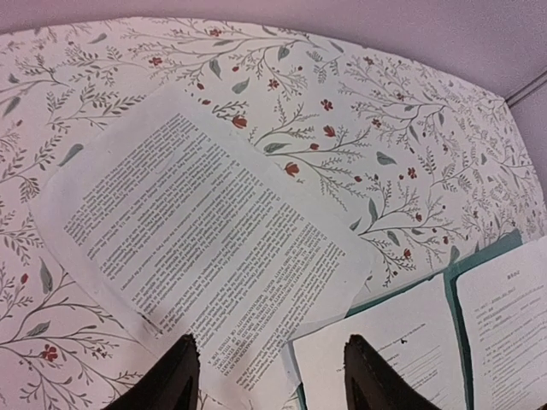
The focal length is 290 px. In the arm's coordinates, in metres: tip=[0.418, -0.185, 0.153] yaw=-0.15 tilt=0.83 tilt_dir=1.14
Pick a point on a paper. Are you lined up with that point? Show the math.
Paper: at (172, 221)
Going straight down, the gripper lands at: (219, 321)
Gap right in the image ≈ -0.045 m
Gap up in the image ≈ 0.084 m
Image right, in the arm's axes = (cos(yaw), sin(yaw)) = (cos(-0.15), sin(-0.15)) = (0.989, -0.149)
Image up, in the arm's axes = (-sin(yaw), cos(yaw)) = (0.149, 0.989)
Move = gap right × image right + gap up × image up = -0.045 × (0.989, -0.149) + 0.084 × (0.149, 0.989) = (-0.032, 0.090) m
Goal = tip + move = (0.418, -0.185) + (-0.032, 0.090) = (0.386, -0.095) m
Length of the move = √((-0.032)² + 0.090²) = 0.096 m
Lined up (within 0.02 m)? 0.096 ≥ 0.02, so no
